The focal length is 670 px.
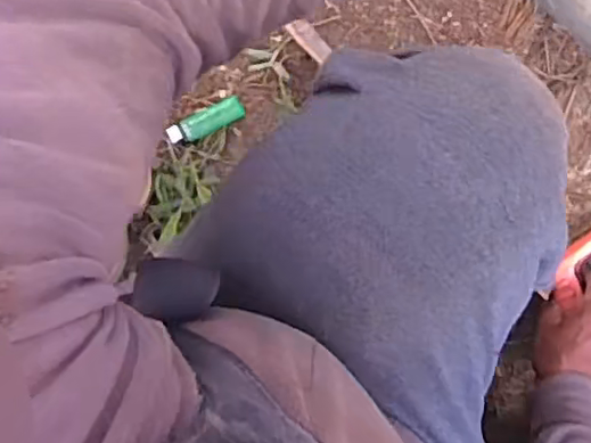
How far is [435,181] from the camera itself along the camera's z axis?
275 millimetres

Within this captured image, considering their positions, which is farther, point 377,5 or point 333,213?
point 377,5

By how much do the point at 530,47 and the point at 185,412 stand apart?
576mm

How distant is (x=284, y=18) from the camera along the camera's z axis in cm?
38.0

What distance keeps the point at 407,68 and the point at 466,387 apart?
197 mm

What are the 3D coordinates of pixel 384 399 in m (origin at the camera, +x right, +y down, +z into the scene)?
(0.051, 0.098, 0.378)

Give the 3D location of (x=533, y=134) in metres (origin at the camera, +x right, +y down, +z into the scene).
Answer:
(0.105, -0.038, 0.281)

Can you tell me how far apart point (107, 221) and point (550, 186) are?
0.585ft

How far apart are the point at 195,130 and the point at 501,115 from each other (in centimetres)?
49.6

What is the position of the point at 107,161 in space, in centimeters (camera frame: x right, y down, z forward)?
(-6.0, -2.1, 23.4)

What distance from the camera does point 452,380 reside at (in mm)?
376

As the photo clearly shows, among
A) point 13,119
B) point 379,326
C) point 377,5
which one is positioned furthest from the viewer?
point 377,5

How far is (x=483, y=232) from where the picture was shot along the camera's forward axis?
0.280 m

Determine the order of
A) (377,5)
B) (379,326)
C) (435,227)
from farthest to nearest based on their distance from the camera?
1. (377,5)
2. (379,326)
3. (435,227)

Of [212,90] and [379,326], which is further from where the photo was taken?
[212,90]

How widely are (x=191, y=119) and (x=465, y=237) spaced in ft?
1.651

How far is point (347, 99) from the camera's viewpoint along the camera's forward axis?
0.320 meters

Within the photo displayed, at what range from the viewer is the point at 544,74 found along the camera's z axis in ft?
2.142

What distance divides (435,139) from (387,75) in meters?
0.049

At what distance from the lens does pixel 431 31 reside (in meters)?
0.682

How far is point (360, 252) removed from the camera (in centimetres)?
30.3

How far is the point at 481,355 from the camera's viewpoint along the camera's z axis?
36.9cm
